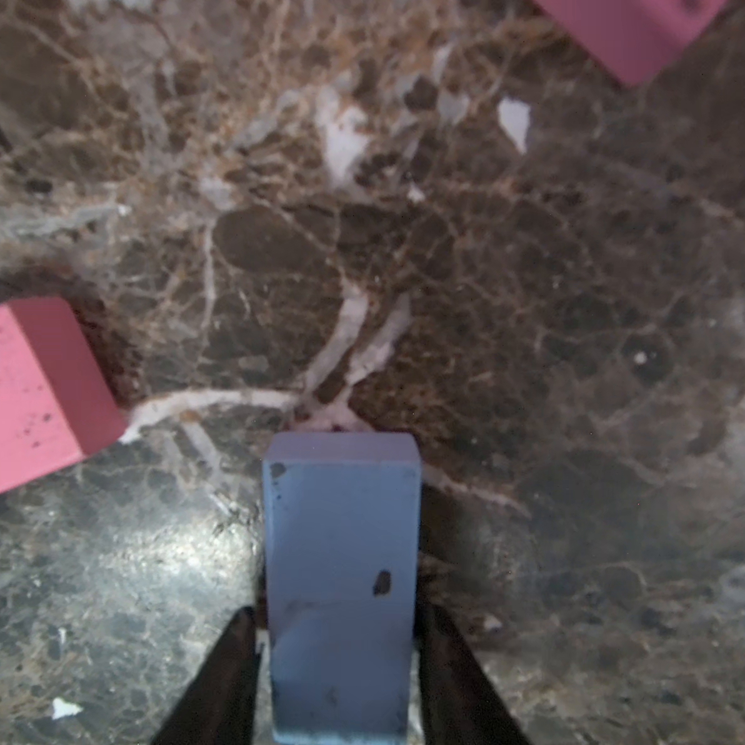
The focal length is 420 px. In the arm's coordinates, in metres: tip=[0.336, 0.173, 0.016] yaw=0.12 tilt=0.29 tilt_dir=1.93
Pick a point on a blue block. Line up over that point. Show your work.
Blue block: pixel (339, 480)
Where the gripper would land: (337, 625)
Error right in the picture ≈ 0.001 m
Error up in the picture ≈ 0.038 m
Picture right, in the arm's axes = (cos(yaw), sin(yaw)) = (cos(0.12), sin(0.12)) = (0.993, 0.120)
Picture up, in the arm's axes = (-sin(yaw), cos(yaw)) = (-0.120, 0.993)
Move = error right · picture right + error up · picture up = 0.001 · (0.993, 0.120) + 0.038 · (-0.120, 0.993) = (-0.004, 0.038) m
New position = tip + move = (0.336, 0.173) + (-0.004, 0.038) = (0.332, 0.211) m
Length of the move = √((-0.004)² + 0.038²) = 0.038 m
Lined up already (within 0.02 m)? 0.038 ≥ 0.02, so no
